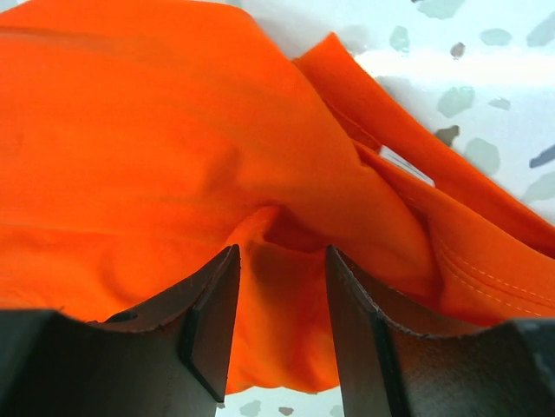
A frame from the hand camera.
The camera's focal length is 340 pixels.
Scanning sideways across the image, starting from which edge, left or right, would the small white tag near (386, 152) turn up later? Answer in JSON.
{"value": "left"}

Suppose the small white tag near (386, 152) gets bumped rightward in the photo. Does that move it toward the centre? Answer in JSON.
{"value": "no"}

